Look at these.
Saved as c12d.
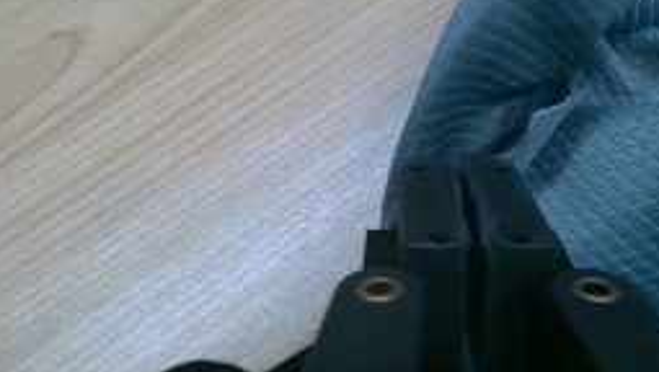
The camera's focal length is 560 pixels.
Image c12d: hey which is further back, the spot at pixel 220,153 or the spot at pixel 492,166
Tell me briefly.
The spot at pixel 220,153, it's more distant.

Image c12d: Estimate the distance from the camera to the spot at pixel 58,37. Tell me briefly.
15 centimetres or so.

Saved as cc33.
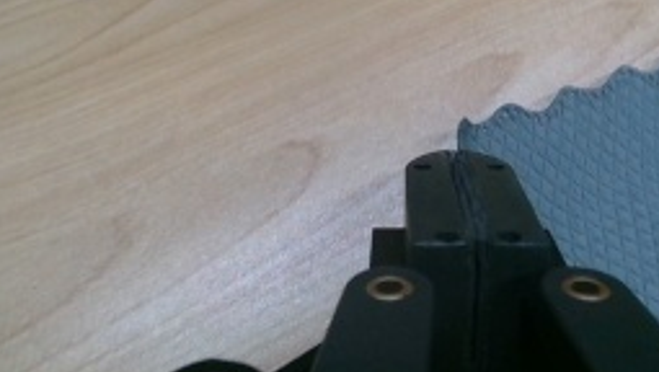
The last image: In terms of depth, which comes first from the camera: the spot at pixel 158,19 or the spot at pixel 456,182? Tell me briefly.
The spot at pixel 456,182 is in front.

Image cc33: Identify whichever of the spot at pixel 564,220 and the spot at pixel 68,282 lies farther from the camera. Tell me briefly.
The spot at pixel 68,282 lies farther out.

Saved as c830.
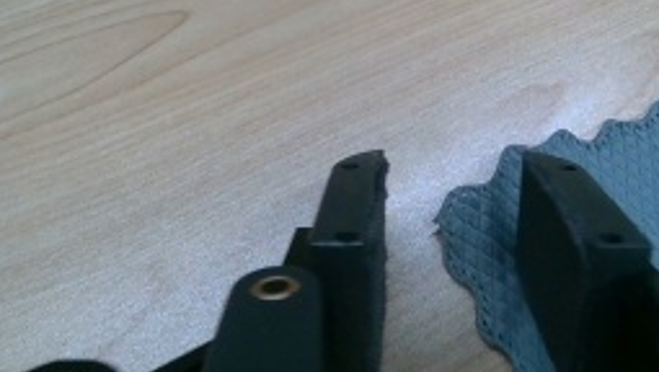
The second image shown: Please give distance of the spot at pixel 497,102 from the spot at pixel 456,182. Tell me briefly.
Roughly 4 centimetres.

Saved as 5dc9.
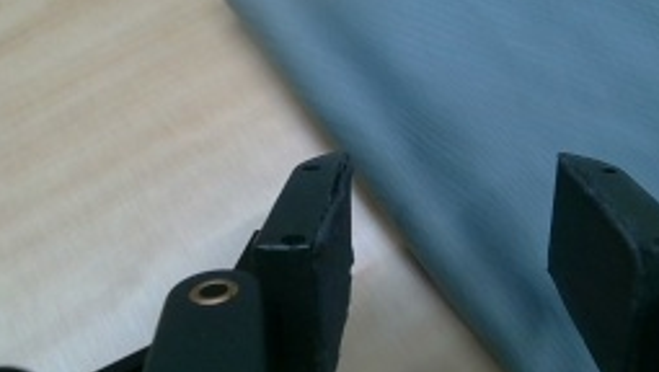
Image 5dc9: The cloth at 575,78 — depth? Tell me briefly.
I'd estimate 14 centimetres.

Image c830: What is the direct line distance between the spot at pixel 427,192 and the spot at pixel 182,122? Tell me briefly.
They're about 6 centimetres apart.

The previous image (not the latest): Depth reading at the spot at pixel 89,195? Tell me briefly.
That's 12 centimetres.

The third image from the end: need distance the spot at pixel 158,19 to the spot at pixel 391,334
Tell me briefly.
Roughly 11 centimetres.

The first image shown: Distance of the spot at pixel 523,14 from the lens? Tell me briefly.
It's roughly 9 centimetres from the lens.

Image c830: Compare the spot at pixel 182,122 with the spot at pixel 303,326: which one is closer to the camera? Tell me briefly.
It looks like the spot at pixel 303,326 is nearer.

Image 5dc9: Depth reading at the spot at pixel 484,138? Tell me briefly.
13 centimetres or so.

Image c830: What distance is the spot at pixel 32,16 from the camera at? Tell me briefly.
It's about 15 centimetres away.

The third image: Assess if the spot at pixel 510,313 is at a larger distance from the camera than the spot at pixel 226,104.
No

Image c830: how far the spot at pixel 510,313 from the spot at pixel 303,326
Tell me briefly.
approx 5 centimetres

